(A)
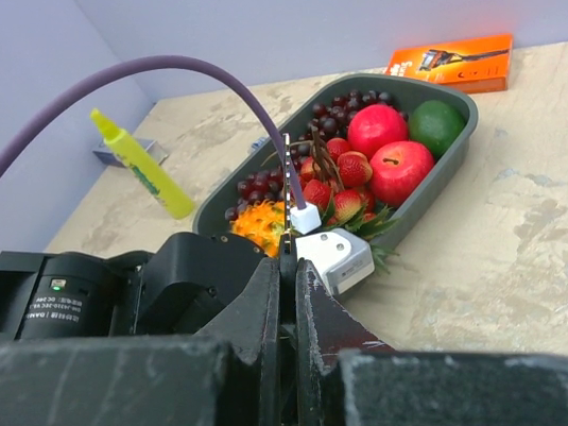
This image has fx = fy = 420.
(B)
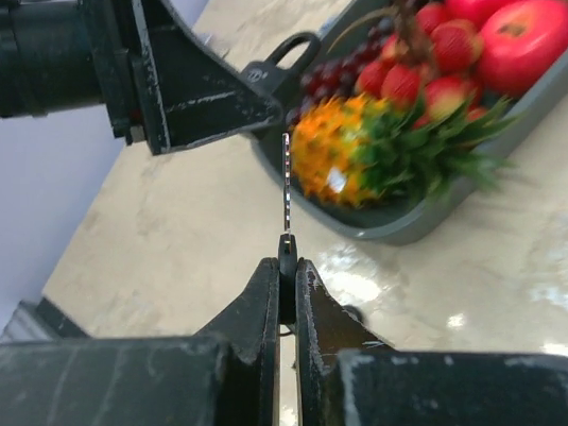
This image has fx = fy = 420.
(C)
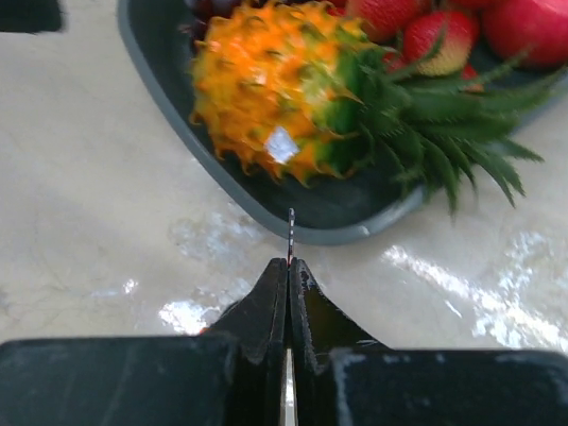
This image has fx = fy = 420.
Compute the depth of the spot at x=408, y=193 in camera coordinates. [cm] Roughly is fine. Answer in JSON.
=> {"result_cm": 21}
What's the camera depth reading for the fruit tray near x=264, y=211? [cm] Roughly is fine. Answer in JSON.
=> {"result_cm": 23}
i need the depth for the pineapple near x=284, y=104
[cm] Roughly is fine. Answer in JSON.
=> {"result_cm": 21}
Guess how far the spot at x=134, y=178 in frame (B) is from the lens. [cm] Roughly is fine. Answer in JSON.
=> {"result_cm": 72}
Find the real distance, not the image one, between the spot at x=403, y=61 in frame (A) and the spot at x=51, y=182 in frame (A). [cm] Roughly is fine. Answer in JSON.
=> {"result_cm": 70}
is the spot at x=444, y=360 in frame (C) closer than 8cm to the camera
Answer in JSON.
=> {"result": true}
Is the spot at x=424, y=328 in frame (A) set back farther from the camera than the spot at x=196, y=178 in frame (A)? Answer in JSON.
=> {"result": false}
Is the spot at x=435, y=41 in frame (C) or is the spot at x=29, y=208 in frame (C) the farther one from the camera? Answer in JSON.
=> {"result": "spot at x=29, y=208 in frame (C)"}
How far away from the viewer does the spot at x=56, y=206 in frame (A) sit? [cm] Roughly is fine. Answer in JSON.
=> {"result_cm": 85}
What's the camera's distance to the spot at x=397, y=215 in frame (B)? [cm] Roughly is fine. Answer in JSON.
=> {"result_cm": 36}
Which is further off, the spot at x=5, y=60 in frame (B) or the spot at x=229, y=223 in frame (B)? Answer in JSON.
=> {"result": "spot at x=229, y=223 in frame (B)"}
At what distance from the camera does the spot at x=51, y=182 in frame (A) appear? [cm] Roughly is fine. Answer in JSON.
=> {"result_cm": 84}
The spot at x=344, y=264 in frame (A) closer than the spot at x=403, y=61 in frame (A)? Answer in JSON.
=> {"result": true}
